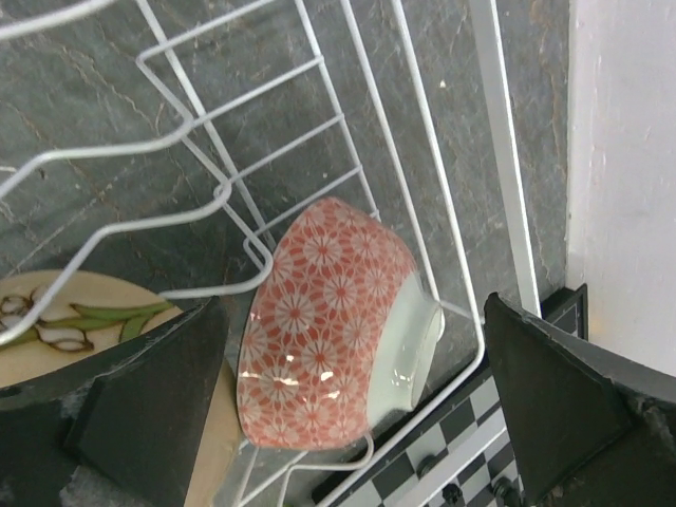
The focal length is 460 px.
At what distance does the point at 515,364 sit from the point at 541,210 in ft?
0.980

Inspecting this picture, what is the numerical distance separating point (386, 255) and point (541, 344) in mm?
87

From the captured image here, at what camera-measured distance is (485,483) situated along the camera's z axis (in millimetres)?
451

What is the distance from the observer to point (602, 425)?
0.075 meters

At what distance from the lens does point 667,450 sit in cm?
5.9

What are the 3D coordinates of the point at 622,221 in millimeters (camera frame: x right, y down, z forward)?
(250, -28, 388)

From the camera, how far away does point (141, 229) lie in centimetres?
22.2

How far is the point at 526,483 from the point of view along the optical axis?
0.362 ft

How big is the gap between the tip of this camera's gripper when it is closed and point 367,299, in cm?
2.1

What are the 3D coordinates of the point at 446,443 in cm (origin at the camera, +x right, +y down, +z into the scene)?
(9.4, 16.4, 38.8)

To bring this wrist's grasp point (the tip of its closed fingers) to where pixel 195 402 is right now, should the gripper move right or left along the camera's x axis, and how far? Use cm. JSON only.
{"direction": "left", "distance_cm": 4.3}

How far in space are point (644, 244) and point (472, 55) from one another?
23.5 centimetres

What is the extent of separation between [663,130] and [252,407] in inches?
13.75

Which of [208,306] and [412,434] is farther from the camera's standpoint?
[412,434]

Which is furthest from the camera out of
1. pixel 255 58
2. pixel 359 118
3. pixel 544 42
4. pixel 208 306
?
pixel 544 42

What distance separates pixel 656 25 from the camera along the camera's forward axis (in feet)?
0.985

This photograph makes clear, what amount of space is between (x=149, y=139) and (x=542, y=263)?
1.117 ft

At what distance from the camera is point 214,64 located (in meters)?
0.213

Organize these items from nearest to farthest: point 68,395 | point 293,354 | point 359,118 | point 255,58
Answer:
point 68,395
point 293,354
point 255,58
point 359,118

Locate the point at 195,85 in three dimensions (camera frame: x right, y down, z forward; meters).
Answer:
(-0.065, -0.077, 0.212)

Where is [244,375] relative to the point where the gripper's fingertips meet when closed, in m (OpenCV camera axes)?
(-0.039, 0.027, 0.016)

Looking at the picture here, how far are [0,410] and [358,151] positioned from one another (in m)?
0.229

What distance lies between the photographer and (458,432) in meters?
0.394

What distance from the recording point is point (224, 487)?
1.002 ft

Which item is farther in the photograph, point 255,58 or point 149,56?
point 255,58

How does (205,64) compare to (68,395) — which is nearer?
(68,395)

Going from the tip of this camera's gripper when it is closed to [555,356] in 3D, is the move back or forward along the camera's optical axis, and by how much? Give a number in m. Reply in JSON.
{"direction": "back", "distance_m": 0.056}
